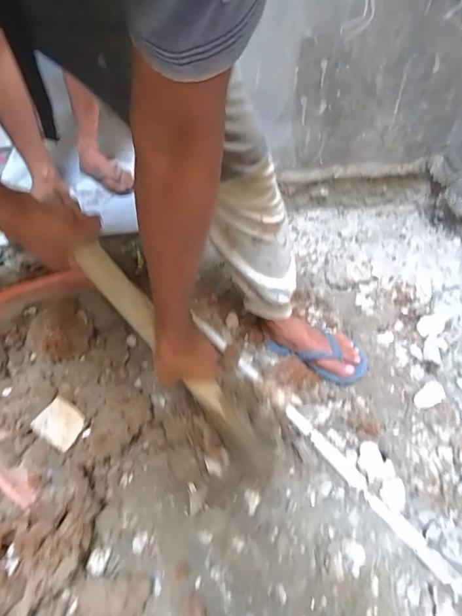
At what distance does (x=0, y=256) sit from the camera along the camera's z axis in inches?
39.36

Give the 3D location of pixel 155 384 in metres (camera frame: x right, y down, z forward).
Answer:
(-0.152, 0.153, 0.751)

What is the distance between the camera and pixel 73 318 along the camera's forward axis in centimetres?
79.3

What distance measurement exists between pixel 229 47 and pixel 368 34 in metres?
0.77

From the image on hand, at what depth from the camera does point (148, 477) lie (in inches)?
27.01

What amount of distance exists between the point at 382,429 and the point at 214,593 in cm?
41.4

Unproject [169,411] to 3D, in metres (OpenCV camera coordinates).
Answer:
(-0.120, 0.201, 0.722)

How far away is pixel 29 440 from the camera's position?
0.66 m

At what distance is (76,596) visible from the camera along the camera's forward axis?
1.836 feet

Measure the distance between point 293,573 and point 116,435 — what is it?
1.244 ft

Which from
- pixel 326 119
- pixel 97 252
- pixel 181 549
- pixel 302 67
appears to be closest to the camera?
pixel 97 252

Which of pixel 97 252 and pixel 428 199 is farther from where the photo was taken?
pixel 428 199

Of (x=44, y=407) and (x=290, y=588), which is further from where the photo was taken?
(x=44, y=407)

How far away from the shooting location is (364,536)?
0.61m

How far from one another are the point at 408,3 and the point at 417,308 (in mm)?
643

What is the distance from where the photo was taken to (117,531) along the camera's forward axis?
0.62 metres

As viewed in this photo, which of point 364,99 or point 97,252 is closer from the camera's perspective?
point 97,252

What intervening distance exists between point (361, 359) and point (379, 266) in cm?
29.4

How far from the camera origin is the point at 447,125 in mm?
975

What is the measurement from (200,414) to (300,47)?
0.78 m

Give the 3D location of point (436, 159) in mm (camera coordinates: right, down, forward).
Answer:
(583, -420, 1057)

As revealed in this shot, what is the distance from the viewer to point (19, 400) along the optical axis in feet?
2.34

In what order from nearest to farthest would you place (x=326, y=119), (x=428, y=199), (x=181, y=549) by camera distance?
(x=181, y=549) < (x=326, y=119) < (x=428, y=199)
